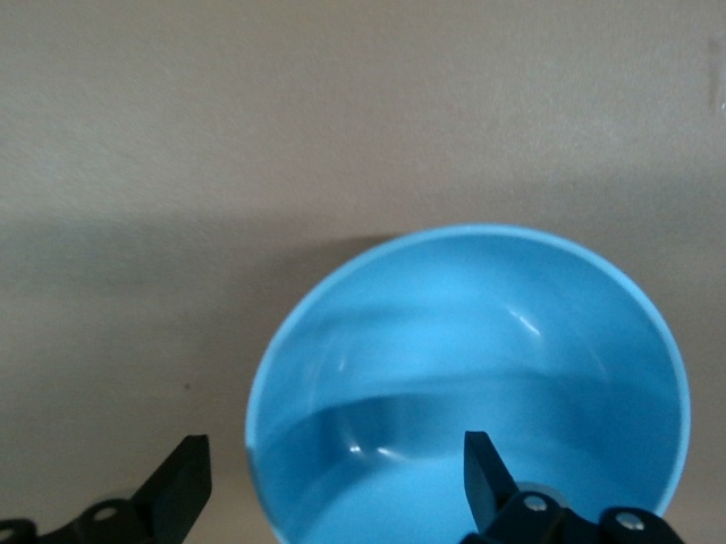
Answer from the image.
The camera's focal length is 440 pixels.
Input: Work out how far the surface at (74, 37) is from the camera's viewpoint. Report lengths in cm. Leave out the unit.
Output: 16.2
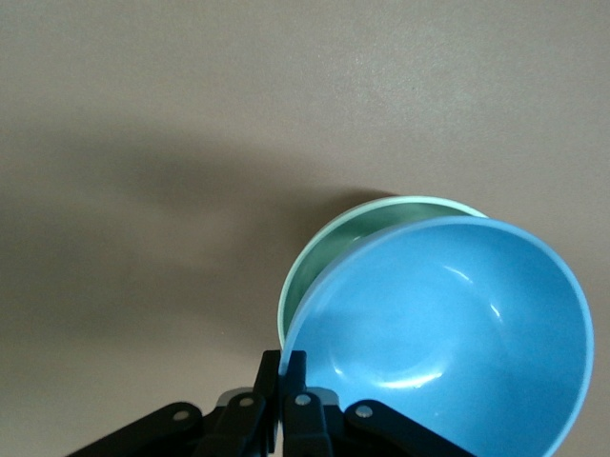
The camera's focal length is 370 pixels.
Input: Work out how far the surface at (320, 99) is from the camera's viewpoint. Report lengths in cm. Leave out the unit.
Output: 21.2
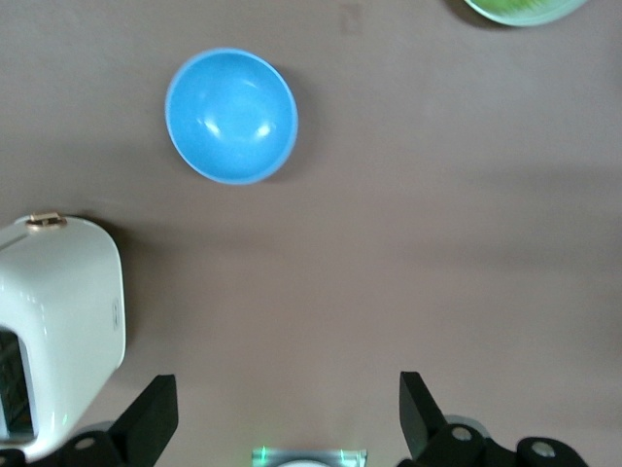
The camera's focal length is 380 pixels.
Input: Work out how far the surface at (571, 375) is from the camera's viewpoint. Report lengths in cm. Leave out the unit.
Output: 60.1
